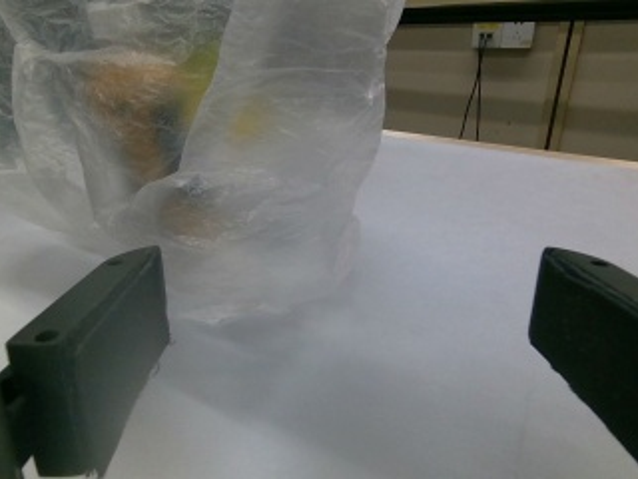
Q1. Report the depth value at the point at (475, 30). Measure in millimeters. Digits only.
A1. 1475

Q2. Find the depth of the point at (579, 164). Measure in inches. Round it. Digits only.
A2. 17

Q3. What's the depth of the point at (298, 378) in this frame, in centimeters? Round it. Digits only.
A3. 22

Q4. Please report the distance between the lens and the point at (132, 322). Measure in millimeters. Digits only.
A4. 81

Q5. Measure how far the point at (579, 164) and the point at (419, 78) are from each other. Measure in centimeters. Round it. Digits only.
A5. 132

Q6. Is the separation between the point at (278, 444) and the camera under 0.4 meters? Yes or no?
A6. Yes.

